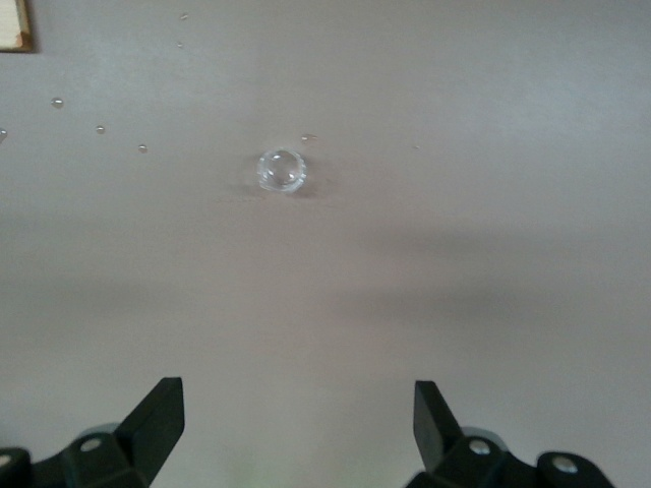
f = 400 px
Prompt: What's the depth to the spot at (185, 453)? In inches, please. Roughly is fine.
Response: Roughly 22 inches

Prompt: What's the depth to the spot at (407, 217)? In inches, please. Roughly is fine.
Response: Roughly 20 inches

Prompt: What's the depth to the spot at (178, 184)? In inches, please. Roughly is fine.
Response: Roughly 19 inches

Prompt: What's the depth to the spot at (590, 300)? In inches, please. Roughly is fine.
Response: Roughly 21 inches

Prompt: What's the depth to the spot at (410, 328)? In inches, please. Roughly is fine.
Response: Roughly 21 inches

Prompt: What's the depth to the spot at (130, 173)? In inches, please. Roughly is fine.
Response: Roughly 18 inches

